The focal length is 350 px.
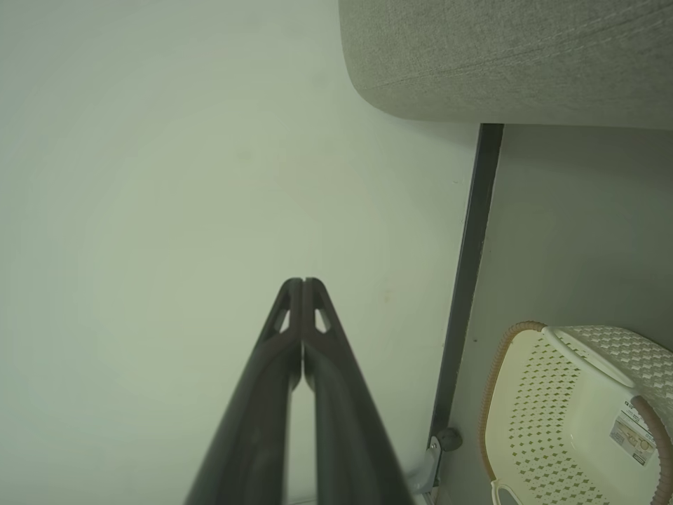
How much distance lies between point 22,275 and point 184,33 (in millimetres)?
471

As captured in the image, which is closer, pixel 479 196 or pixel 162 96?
pixel 162 96

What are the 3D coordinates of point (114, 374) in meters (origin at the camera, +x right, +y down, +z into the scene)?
(-0.447, 0.246, 0.650)

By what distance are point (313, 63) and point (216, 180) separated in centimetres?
23.3

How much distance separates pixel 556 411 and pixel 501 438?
0.314 ft

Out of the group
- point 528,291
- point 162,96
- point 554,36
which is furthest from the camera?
point 528,291

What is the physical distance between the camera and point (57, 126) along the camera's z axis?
1.588ft

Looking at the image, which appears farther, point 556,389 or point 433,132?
point 433,132

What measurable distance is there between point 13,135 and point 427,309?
0.787m

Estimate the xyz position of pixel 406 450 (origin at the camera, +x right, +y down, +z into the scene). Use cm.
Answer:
(19.8, 55.8, 93.4)

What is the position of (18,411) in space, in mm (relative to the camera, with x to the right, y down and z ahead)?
(-649, 322, 626)

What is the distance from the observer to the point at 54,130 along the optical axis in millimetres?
484

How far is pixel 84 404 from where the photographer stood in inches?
25.87

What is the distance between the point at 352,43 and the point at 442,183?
0.321m

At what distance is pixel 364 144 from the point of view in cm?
60.1

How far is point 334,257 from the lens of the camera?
26.31 inches

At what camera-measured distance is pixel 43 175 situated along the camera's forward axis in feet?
1.641

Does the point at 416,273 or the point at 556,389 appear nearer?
the point at 556,389

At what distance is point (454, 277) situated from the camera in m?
0.745

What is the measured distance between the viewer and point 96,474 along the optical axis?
0.732m

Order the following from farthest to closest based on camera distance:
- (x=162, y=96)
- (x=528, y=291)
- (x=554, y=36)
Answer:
(x=528, y=291)
(x=162, y=96)
(x=554, y=36)

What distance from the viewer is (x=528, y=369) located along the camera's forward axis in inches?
19.63

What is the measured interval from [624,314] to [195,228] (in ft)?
2.123
